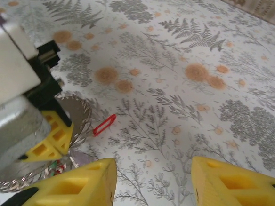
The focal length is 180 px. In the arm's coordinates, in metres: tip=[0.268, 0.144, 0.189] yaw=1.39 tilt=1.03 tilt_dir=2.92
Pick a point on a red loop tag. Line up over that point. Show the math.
Red loop tag: at (104, 124)
Going straight down, the gripper lands at: (143, 197)
Offset right in the image ≈ -0.063 m
Offset up in the image ≈ 0.101 m
Image right, in the arm's axes = (cos(yaw), sin(yaw)) = (cos(1.39), sin(1.39)) = (0.180, 0.984)
Image up, in the arm's axes = (-sin(yaw), cos(yaw)) = (-0.984, 0.180)
Move = offset right × image right + offset up × image up = -0.063 × (0.180, 0.984) + 0.101 × (-0.984, 0.180) = (-0.111, -0.044) m
Goal = tip + move = (0.268, 0.144) + (-0.111, -0.044) = (0.157, 0.100) m
Length of the move = √((-0.111)² + (-0.044)²) = 0.119 m
Already lined up (within 0.02 m)? 0.119 ≥ 0.02, so no
